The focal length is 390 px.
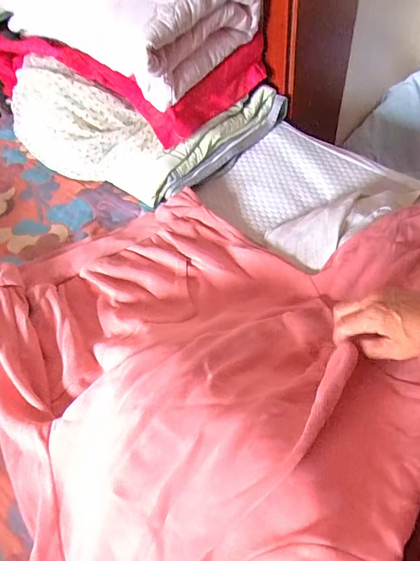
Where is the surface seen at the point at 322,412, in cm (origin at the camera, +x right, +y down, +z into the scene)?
(11.4, 13.3, 38.9)

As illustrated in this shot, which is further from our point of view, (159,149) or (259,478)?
(159,149)

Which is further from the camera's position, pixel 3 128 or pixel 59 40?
pixel 3 128

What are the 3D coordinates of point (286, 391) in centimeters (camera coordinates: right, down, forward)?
(8.5, 12.3, 42.9)

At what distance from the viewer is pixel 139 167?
76.7 cm

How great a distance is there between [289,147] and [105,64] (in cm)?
37.9

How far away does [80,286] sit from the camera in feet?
2.218

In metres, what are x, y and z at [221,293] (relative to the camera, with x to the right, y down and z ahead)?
(0.019, 0.021, 0.628)

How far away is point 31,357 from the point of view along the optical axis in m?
0.579

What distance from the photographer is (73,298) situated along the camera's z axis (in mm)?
652

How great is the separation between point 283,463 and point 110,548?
185 millimetres

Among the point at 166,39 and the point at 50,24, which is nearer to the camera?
the point at 166,39

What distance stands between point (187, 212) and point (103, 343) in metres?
0.279

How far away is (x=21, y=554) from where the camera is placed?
0.459m

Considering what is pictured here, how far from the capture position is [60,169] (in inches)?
31.08

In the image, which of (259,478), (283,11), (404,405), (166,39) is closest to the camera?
(259,478)

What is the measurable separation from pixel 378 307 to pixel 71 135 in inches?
23.56

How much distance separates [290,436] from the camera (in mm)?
381

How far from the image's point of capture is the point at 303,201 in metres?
0.748

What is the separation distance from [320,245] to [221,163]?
30.2cm

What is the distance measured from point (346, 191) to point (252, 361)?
0.431 meters

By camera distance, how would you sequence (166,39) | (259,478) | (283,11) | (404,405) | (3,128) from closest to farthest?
(259,478) < (404,405) < (166,39) < (283,11) < (3,128)

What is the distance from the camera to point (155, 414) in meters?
0.413
